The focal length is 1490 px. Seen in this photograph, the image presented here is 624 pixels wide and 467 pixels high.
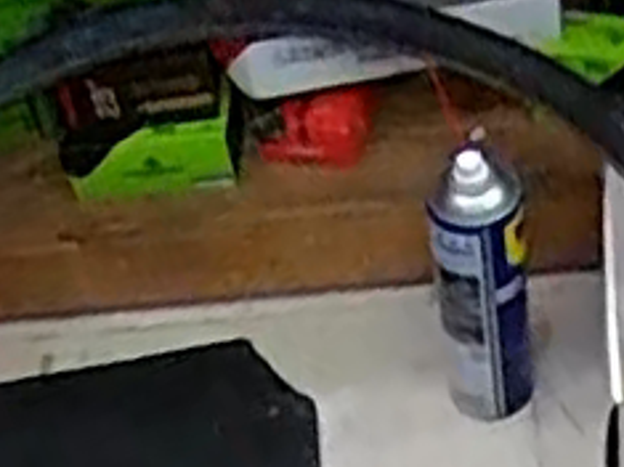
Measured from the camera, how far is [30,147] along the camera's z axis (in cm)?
117.5

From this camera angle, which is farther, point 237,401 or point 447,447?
point 237,401

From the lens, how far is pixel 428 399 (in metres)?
1.189

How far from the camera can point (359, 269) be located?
1.270 m

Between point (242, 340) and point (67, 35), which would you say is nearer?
point (67, 35)

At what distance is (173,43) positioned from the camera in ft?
3.789

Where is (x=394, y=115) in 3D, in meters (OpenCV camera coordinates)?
(0.069, -0.100, 1.252)

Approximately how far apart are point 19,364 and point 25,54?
26.8cm

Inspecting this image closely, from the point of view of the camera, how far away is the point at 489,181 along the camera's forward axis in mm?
996

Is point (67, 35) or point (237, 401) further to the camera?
point (237, 401)

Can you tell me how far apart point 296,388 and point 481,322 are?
24.9 centimetres

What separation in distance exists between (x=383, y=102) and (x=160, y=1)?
205mm

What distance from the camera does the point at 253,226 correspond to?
1.236m

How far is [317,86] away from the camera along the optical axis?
120.2 cm

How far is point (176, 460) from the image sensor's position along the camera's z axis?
1.245 metres

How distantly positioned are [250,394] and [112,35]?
0.321m

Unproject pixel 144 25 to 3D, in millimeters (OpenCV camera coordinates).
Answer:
(-129, -162, 1159)

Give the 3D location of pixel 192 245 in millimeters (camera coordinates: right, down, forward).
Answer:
(-97, 10, 1229)

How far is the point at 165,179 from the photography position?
1.208 meters

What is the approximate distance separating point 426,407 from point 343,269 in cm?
15.2

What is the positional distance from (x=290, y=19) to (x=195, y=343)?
304mm
